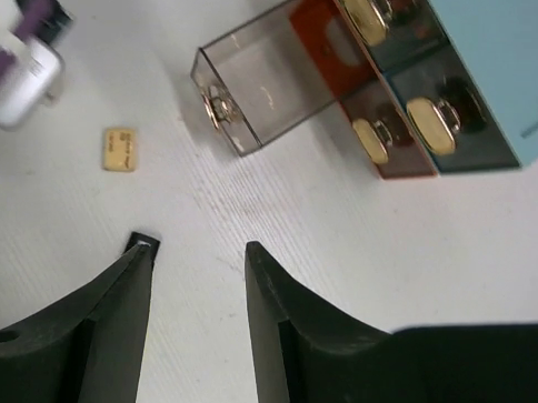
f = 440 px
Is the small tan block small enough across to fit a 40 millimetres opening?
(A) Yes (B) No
A
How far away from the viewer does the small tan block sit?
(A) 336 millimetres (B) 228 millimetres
A
